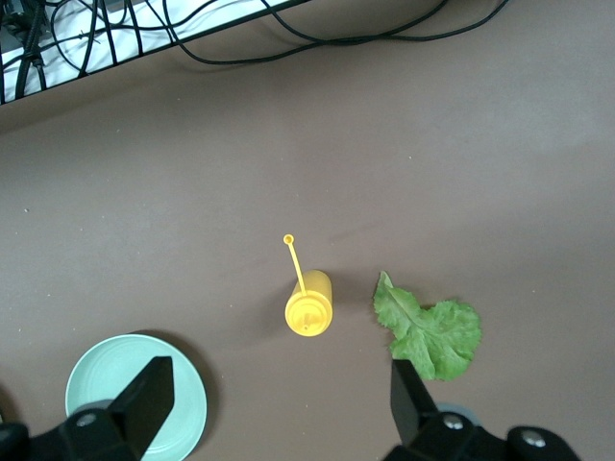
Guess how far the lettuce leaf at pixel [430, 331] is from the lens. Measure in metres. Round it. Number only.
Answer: 0.49
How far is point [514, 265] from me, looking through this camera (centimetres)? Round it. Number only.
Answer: 49
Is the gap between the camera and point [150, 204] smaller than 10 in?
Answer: No.
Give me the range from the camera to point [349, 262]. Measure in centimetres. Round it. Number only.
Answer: 51
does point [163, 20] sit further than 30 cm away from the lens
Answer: Yes.
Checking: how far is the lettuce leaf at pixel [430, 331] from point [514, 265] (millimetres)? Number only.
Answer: 144
